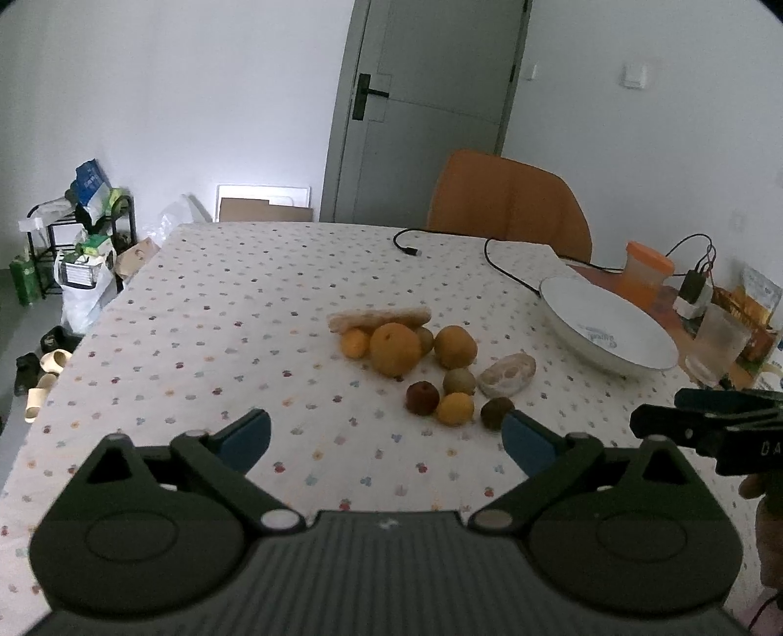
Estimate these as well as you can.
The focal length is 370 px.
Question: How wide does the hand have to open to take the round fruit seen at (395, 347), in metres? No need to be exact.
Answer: Around 0.04 metres across.

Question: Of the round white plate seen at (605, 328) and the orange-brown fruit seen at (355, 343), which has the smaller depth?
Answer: It looks like the orange-brown fruit is nearer.

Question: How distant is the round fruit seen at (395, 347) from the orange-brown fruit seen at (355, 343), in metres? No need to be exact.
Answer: They're about 0.04 metres apart.

